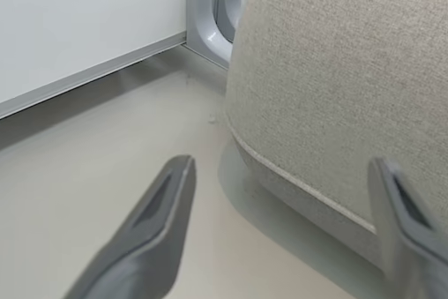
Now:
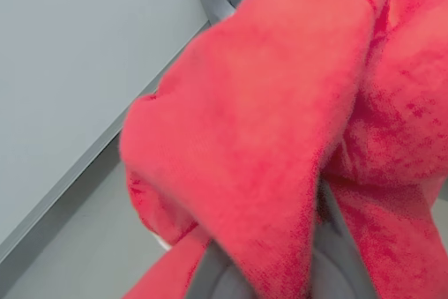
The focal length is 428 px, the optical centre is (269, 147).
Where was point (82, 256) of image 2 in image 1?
out of view
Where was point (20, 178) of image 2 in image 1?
out of view
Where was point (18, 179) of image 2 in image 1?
out of view
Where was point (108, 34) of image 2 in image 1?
out of view
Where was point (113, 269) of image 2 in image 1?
out of view
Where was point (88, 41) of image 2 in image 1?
out of view
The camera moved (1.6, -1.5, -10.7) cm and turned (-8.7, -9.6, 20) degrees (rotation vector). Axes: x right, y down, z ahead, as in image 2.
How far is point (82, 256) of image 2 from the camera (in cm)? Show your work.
Same point in image 1: out of view, so can't triangulate
Estimated depth ≈ 59.1 cm
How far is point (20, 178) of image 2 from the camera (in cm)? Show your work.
Same point in image 1: out of view, so can't triangulate
Estimated depth ≈ 53.9 cm
